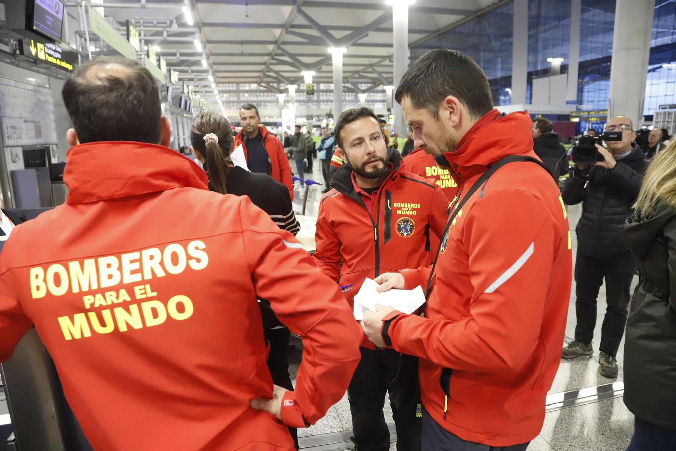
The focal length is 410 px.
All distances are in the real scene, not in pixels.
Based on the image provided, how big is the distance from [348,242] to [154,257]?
4.50 ft

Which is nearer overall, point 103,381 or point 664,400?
point 103,381

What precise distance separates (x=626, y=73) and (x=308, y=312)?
9.52 m

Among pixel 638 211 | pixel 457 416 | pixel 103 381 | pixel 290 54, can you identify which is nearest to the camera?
pixel 103 381

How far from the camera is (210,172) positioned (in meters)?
2.21

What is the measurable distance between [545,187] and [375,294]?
0.68 m

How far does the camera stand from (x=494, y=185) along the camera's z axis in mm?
1104

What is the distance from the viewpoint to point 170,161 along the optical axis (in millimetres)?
948

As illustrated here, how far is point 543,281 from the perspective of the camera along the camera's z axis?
105cm

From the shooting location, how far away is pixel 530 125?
1.23 m

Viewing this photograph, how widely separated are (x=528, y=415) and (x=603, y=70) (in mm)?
26565

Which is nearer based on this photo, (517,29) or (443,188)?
(443,188)

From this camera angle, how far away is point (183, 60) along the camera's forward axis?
20.0m

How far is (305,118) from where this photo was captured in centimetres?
5050

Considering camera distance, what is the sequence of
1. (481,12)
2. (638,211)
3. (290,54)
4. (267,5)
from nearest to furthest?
1. (638,211)
2. (267,5)
3. (481,12)
4. (290,54)

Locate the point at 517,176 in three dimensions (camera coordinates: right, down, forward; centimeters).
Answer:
(48, -13, 111)

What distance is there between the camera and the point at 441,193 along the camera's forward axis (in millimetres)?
2303

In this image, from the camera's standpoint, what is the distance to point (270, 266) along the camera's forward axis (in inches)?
36.4

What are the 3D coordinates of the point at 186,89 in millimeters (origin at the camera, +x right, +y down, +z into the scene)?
(-8073, -7238, 21797)

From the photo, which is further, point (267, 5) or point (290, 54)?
point (290, 54)

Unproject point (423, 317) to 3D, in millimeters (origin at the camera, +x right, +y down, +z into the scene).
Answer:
(269, 289, 1286)

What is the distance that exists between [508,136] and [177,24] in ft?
55.5

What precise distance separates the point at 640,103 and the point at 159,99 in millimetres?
9696
